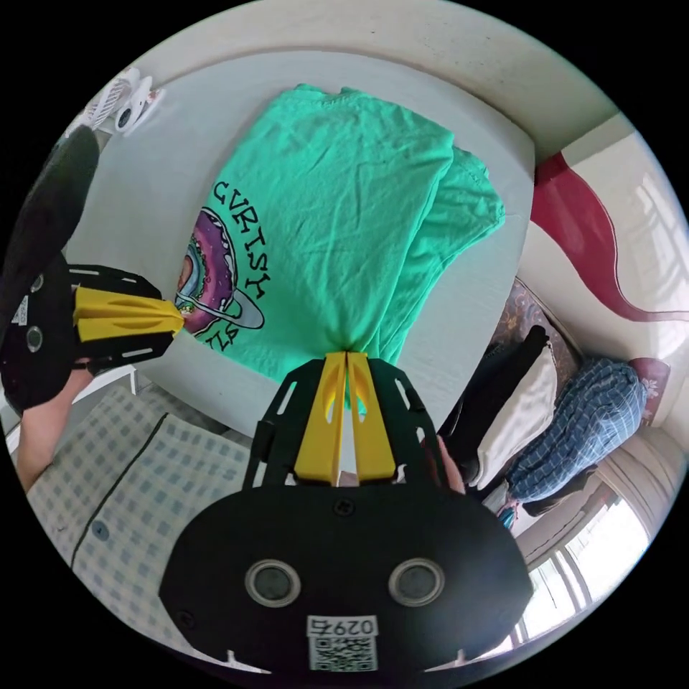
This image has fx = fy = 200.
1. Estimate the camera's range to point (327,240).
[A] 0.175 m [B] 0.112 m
A
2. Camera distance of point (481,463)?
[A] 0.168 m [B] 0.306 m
B
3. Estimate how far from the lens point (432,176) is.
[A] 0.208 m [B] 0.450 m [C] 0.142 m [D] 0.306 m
C
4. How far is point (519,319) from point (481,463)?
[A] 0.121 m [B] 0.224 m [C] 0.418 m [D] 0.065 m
C
